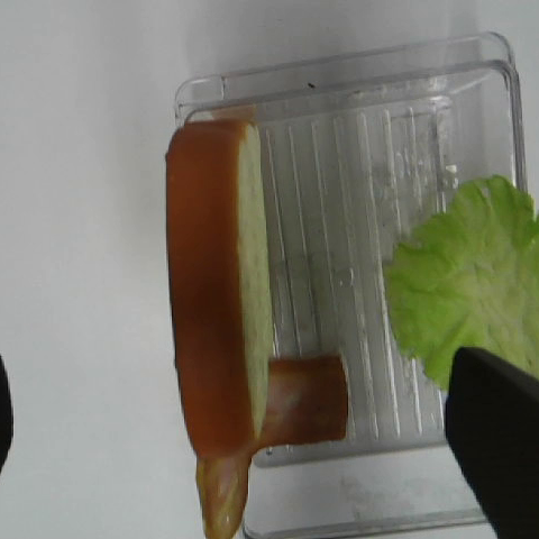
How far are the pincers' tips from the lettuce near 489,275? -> ~6.6 in
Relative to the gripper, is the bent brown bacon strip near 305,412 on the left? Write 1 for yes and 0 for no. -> 0
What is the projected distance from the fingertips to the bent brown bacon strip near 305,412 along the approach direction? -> ~5.1 in
